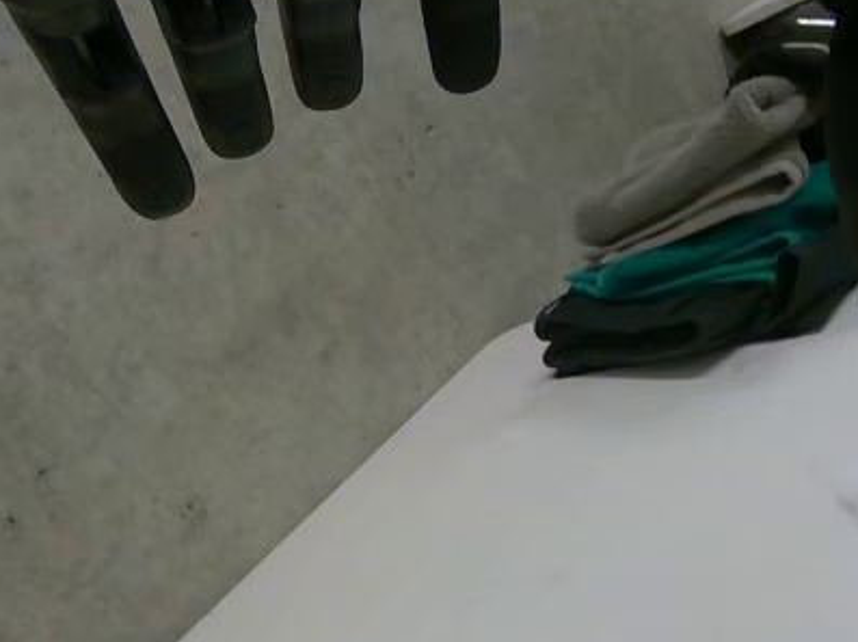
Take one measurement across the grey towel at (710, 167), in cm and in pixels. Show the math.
Actual size ≈ 20.1 cm
Edge pixels: (582, 241), (809, 112)
Size in the image = √((809 - 582)² + (241 - 112)²) = 261 px
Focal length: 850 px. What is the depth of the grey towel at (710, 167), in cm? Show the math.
Distance = focal length × actual size / size in the image = 850 × 20.1 / 261 = 65.5 cm
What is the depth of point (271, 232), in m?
0.795
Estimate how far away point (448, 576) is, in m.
0.530
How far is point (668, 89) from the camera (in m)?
1.442
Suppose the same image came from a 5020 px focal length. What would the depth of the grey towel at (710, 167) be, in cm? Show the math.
Distance = focal length × actual size / size in the image = 5020 × 20.1 / 261 = 386.6 cm
